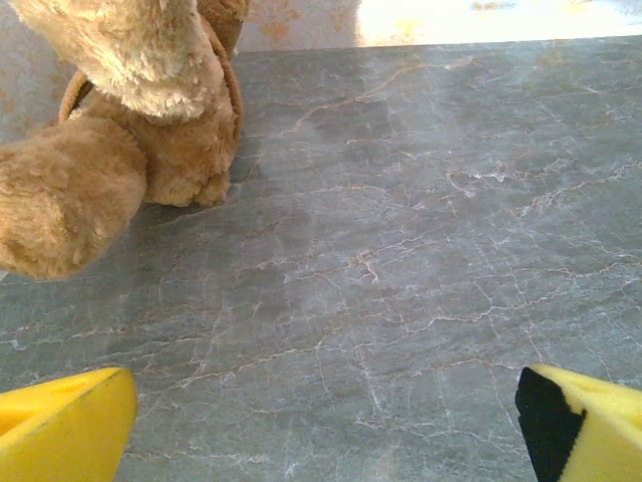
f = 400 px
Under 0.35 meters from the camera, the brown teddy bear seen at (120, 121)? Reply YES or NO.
YES

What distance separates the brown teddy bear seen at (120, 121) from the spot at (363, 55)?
0.277 meters

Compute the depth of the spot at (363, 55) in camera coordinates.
0.407 meters

